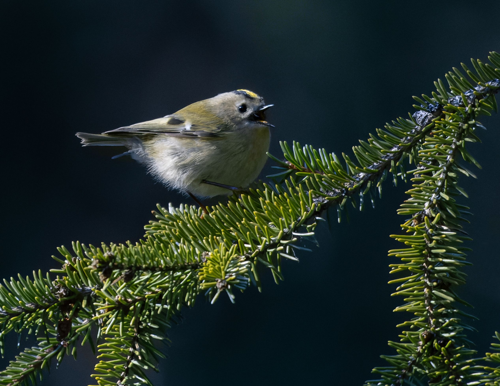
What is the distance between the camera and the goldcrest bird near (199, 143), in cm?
approximately 28.3 cm
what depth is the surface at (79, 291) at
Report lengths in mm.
approximately 196 mm
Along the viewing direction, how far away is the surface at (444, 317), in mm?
approximately 191 mm
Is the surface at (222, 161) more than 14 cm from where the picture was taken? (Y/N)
Y
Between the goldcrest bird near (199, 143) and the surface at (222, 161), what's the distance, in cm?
approximately 1.6 cm
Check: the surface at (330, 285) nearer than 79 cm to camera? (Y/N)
Y
